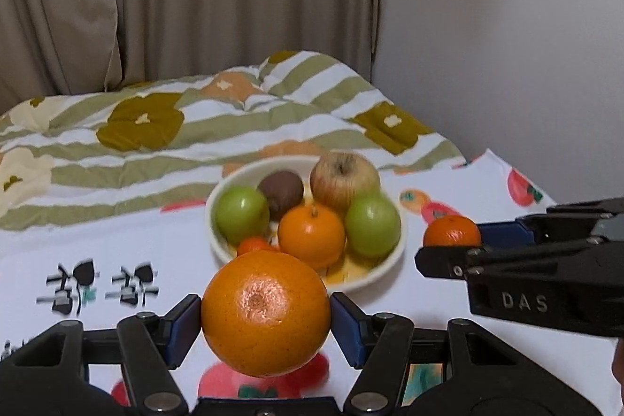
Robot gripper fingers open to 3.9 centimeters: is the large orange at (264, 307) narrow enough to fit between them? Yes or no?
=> No
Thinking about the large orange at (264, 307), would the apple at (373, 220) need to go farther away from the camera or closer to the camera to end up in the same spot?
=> Closer
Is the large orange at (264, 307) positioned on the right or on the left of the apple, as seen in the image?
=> Left
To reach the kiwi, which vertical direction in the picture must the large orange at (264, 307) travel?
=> Up
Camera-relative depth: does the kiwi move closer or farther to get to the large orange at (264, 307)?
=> Closer
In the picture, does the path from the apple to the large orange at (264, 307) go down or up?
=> Down
